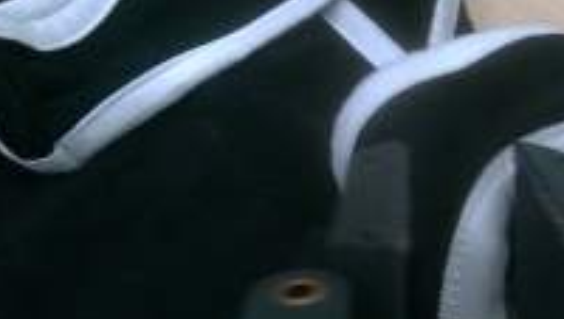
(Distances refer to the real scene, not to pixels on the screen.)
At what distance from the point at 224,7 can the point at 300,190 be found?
0.071m

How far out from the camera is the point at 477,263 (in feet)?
0.297

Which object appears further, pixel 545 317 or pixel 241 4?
pixel 241 4

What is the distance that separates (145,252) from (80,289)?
16 mm

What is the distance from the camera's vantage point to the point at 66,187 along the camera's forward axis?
0.171 m

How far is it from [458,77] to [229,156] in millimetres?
72

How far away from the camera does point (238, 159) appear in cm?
16.7

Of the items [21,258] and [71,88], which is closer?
[21,258]

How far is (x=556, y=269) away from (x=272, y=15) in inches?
5.40

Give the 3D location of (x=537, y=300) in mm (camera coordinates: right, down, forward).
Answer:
(35, 20, 80)

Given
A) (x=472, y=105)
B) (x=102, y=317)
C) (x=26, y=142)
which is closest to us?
(x=472, y=105)

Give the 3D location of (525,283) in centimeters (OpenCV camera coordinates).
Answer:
(3.5, 1.8, 8.4)

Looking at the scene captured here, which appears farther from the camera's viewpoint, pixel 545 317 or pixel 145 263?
pixel 145 263

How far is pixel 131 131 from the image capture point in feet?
0.580

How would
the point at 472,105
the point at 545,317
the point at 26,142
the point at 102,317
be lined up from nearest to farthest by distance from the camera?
the point at 545,317, the point at 472,105, the point at 102,317, the point at 26,142

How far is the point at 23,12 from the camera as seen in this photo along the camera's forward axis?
19.5 cm

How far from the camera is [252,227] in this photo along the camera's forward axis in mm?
156

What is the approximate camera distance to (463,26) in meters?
0.193

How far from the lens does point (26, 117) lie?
173 mm

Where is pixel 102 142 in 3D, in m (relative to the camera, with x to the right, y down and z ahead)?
(-0.046, -0.005, 0.174)

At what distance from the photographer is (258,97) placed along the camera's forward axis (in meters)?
0.177

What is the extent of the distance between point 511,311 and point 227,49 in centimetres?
12.1

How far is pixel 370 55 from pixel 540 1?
69 mm
